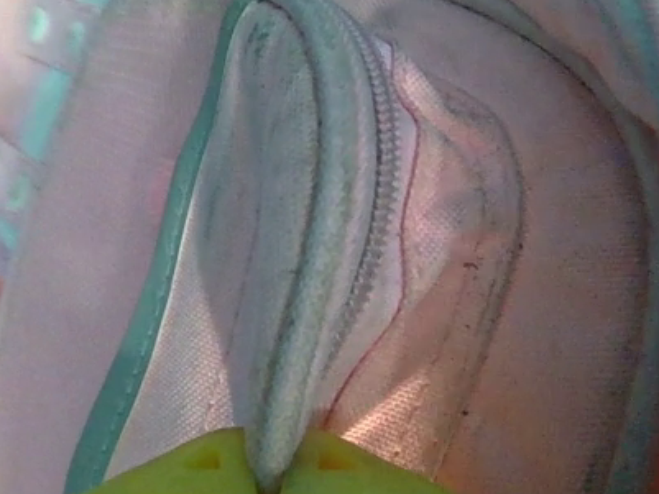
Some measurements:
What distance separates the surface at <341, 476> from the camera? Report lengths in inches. 3.0
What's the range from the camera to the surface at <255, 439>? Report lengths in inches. 3.1
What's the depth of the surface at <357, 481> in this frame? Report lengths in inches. 2.9
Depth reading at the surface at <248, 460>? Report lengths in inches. 3.1
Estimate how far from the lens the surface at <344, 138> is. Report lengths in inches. 3.4
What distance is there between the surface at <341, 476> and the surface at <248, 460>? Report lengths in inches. 0.5
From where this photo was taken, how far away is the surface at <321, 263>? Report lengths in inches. 3.2
